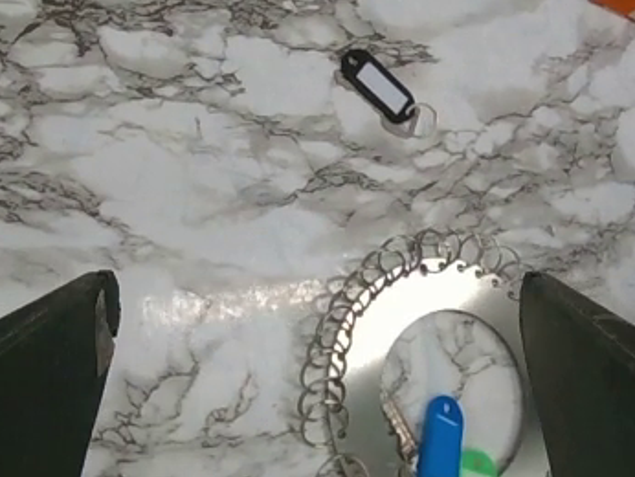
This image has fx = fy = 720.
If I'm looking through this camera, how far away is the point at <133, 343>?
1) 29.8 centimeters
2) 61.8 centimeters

1

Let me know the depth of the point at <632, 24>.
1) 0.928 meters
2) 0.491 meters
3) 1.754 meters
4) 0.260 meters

2

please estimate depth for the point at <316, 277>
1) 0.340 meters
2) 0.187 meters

1

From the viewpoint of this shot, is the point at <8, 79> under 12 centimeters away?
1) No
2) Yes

1

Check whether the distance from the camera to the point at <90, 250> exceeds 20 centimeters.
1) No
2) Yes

2

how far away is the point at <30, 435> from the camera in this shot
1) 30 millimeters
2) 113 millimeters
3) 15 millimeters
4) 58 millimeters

2

